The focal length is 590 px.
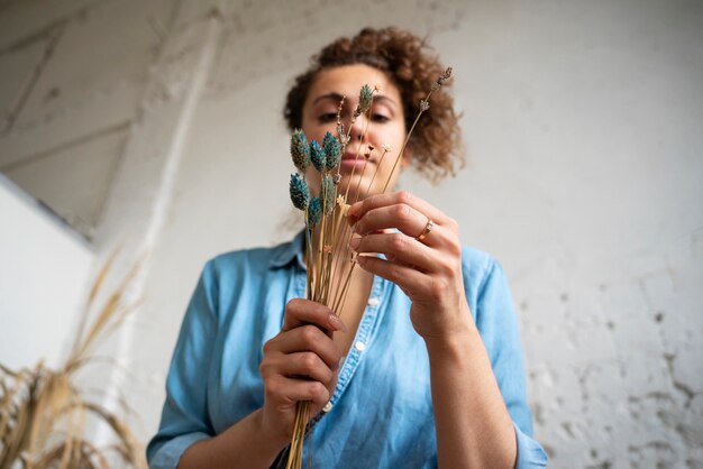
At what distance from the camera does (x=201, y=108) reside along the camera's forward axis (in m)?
2.22

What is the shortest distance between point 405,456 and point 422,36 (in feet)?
4.53

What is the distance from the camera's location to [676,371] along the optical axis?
1.09 m

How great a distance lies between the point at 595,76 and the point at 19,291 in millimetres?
1689

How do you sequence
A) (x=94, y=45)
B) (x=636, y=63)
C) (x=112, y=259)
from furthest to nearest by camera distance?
(x=94, y=45), (x=112, y=259), (x=636, y=63)

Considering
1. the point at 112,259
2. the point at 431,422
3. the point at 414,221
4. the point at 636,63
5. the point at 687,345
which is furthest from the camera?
the point at 112,259

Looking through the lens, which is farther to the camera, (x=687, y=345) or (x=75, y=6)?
(x=75, y=6)

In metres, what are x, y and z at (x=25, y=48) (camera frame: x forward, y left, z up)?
(3.04, 1.68, 0.96)

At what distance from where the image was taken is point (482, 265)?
903mm

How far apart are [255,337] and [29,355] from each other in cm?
114

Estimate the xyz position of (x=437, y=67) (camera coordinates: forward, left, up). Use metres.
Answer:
(1.18, -0.17, 0.33)

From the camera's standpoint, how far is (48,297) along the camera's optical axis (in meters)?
1.81

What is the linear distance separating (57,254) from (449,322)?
162cm

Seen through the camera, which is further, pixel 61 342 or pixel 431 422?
pixel 61 342

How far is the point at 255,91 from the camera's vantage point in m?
2.11

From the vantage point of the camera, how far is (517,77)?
1.59 metres

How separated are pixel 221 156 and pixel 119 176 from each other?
17.4 inches

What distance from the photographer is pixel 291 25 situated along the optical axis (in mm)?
2201

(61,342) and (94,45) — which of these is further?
(94,45)

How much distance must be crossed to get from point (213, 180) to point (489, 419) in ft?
5.00

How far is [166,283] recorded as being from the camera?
1846 millimetres

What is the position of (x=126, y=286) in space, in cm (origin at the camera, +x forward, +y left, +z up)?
(185, 71, -16)

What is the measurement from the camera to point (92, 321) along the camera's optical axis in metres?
1.83
